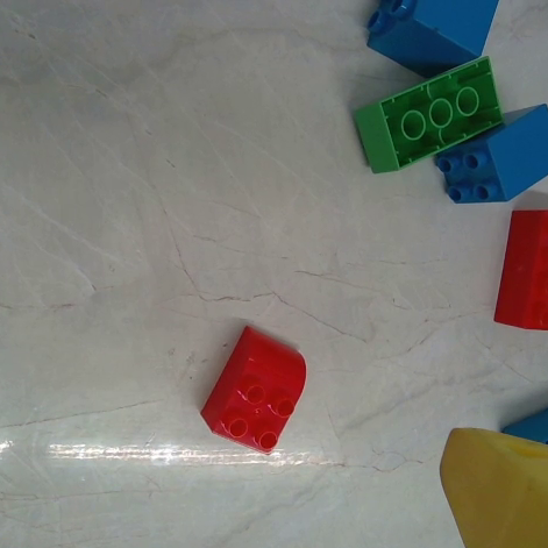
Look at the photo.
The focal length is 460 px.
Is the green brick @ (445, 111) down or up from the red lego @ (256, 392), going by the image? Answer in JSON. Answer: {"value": "up"}
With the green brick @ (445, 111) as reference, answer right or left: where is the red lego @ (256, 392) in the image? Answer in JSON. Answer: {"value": "left"}
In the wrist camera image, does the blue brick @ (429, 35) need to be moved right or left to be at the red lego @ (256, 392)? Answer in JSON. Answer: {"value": "left"}
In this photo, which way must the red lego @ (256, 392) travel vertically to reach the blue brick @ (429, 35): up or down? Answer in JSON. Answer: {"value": "up"}
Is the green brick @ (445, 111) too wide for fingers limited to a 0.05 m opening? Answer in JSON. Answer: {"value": false}
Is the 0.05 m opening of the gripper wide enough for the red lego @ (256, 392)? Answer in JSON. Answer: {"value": true}
